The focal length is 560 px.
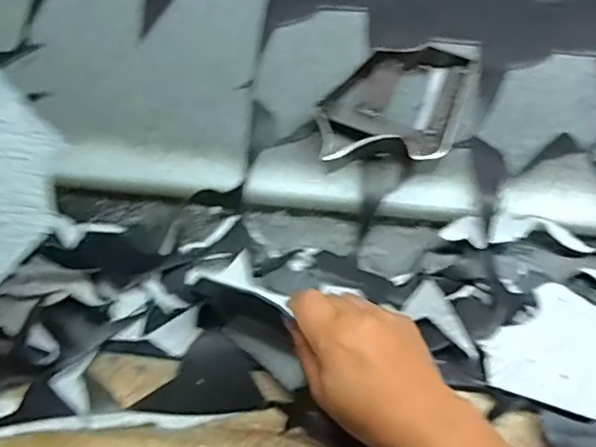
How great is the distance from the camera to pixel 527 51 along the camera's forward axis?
511 millimetres

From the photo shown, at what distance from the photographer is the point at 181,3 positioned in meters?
0.543

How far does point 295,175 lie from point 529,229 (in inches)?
8.07

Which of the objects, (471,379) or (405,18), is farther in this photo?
(405,18)

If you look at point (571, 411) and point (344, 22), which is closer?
point (571, 411)

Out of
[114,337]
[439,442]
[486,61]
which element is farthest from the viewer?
[486,61]

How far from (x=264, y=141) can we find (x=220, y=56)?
9.8 cm

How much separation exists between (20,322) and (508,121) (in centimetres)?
43.8

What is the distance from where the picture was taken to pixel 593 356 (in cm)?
43.5

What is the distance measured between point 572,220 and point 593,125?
0.302ft

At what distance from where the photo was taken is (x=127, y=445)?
0.411m

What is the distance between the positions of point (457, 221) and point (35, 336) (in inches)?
13.64

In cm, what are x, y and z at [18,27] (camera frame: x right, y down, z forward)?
(-25.8, -18.3, 53.6)

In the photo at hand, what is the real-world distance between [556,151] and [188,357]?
357mm

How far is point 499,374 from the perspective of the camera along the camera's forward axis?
0.430 meters

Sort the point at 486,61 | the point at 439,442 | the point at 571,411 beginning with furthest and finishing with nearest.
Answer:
the point at 486,61 > the point at 571,411 > the point at 439,442

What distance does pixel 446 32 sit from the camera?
0.521 metres

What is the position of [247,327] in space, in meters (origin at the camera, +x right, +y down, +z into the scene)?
(-0.039, 0.082, 0.451)

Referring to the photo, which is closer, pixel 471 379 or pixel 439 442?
pixel 439 442

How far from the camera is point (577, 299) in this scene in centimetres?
45.8

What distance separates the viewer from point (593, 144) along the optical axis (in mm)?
475

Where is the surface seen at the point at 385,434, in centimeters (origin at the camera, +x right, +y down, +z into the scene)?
(5.4, 12.9, 34.7)

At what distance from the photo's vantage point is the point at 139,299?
47.8 cm
